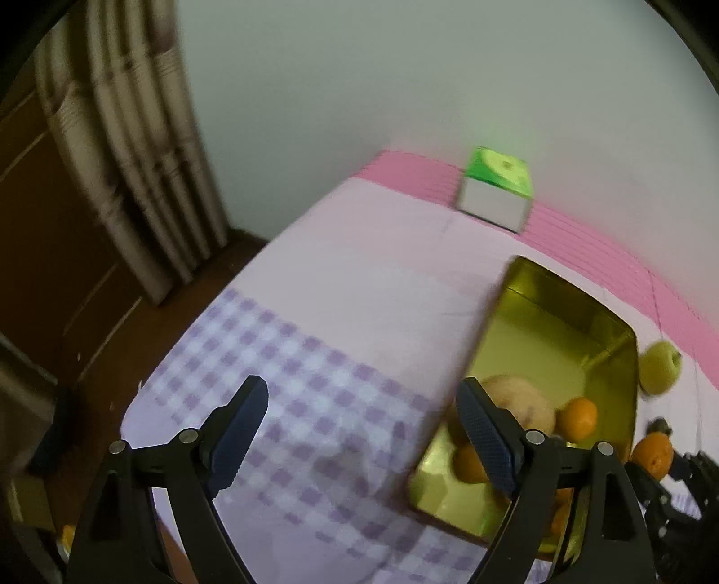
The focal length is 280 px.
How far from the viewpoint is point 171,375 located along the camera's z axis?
205 millimetres

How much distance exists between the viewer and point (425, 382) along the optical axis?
21.2 centimetres

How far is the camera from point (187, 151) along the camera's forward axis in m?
0.654

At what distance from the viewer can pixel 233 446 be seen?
0.075 meters

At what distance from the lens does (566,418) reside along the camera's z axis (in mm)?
166

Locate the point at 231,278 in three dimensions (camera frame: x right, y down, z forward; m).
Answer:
(-0.483, -0.097, 0.951)

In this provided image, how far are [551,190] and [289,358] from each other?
464 mm

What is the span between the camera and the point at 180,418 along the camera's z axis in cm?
18.4

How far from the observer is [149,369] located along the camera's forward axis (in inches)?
29.05

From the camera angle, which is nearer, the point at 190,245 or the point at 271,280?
the point at 271,280

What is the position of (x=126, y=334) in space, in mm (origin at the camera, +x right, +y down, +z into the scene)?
(-926, 121, 800)

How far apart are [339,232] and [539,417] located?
27.1 cm

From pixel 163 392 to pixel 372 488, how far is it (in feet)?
0.641

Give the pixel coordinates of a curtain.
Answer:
[135,157]

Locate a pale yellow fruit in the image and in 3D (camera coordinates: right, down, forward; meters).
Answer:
(521,400), at (0.096, 0.057, 0.137)

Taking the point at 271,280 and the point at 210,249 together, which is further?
the point at 210,249

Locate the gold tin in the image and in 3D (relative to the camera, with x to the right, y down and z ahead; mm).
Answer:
(562, 288), at (200, -16, 221)

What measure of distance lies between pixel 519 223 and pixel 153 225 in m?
0.946

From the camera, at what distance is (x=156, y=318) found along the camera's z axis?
0.843 m

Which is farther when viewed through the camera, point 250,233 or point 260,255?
point 250,233
